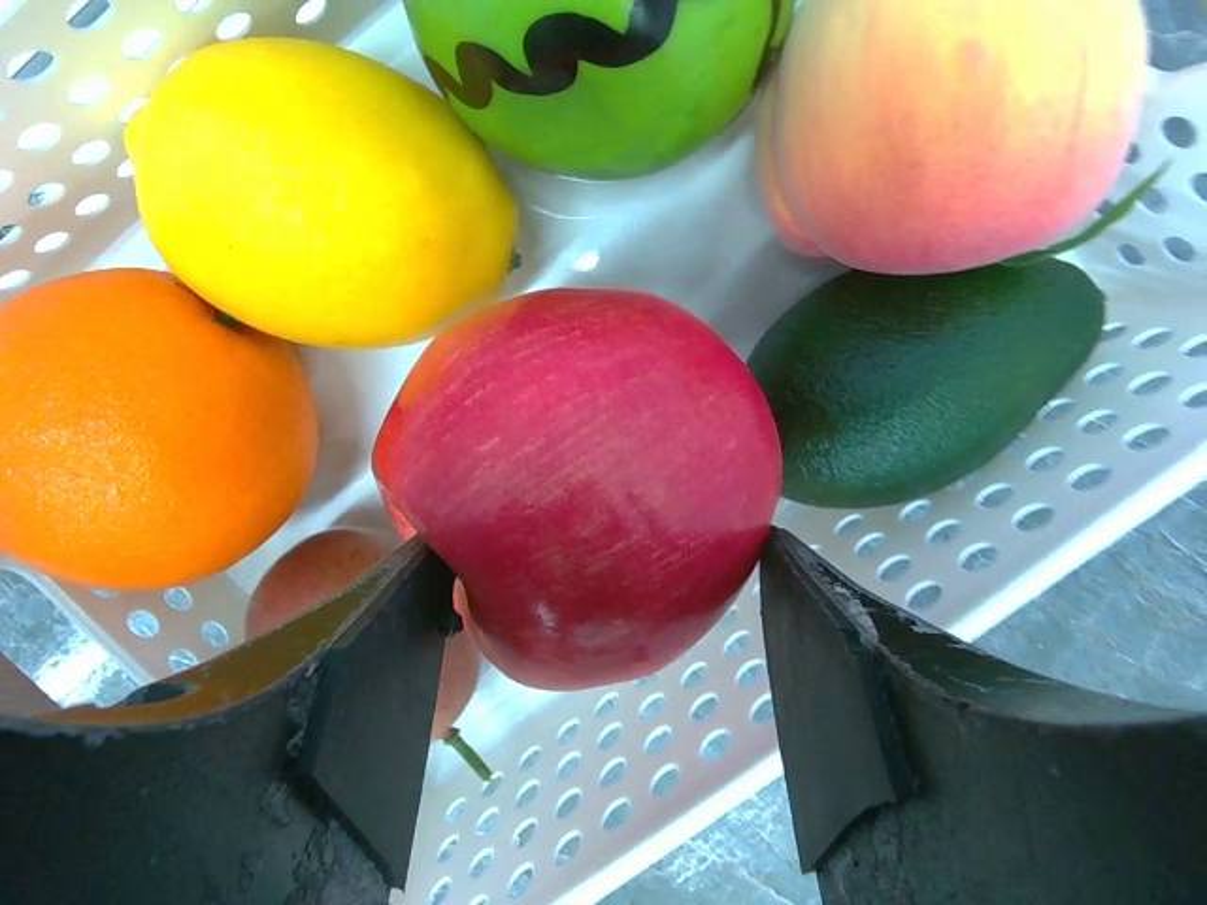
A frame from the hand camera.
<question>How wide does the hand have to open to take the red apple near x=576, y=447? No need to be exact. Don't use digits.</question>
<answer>Six centimetres.</answer>
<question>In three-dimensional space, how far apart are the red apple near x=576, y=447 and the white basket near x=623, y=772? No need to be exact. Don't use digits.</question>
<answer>Eleven centimetres.</answer>
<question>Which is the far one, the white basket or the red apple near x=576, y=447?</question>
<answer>The white basket.</answer>
